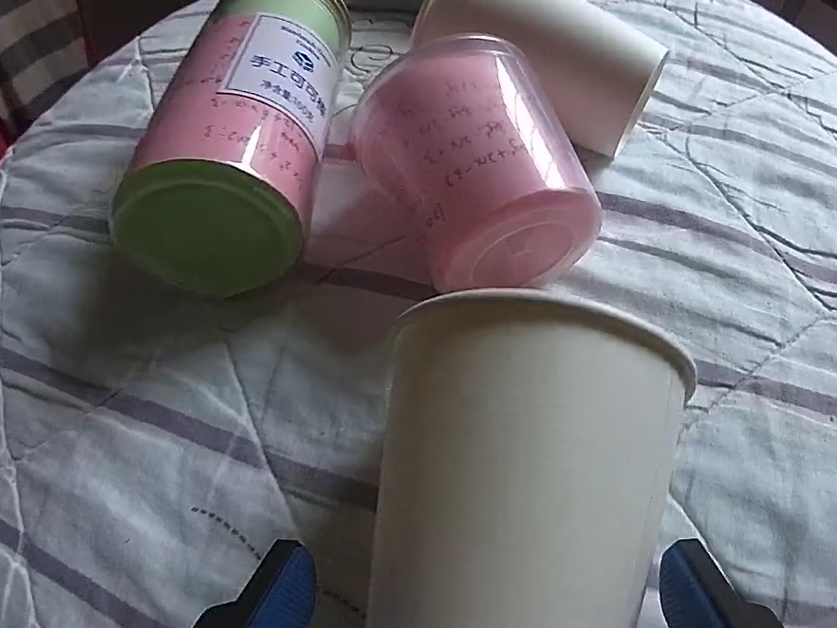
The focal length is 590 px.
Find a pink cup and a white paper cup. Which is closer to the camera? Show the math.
Pink cup: pixel (456, 127), depth ≈ 15.6 cm
White paper cup: pixel (535, 410), depth ≈ 10.3 cm
Comparison: 10.3 < 15.6
Closer: white paper cup
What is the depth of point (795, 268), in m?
0.202
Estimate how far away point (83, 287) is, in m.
0.194
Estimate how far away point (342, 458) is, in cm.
16.7
